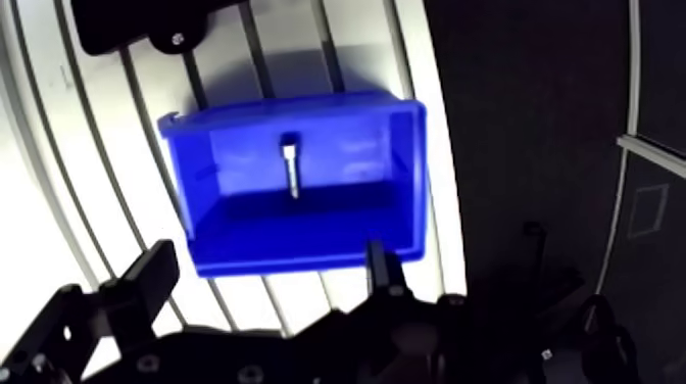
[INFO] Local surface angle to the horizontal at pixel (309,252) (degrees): 83
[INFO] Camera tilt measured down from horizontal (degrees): 68
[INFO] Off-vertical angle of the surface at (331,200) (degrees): 53
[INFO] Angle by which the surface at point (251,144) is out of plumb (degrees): 88
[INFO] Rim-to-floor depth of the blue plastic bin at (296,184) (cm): 7.2
